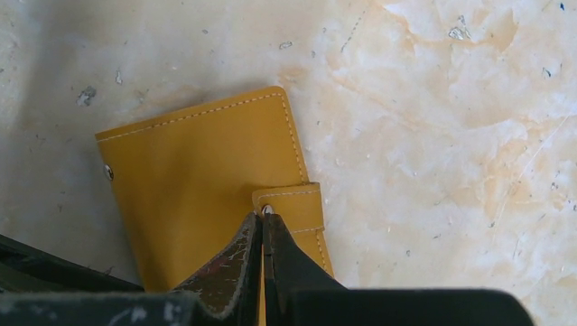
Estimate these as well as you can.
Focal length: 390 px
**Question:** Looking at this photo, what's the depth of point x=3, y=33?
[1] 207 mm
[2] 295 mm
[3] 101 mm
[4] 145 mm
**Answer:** 4

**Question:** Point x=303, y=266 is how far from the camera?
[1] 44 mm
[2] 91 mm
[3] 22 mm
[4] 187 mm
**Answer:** 2

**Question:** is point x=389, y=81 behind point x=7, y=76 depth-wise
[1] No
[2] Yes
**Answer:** 2

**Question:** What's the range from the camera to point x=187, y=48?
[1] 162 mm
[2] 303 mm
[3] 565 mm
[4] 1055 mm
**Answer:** 1

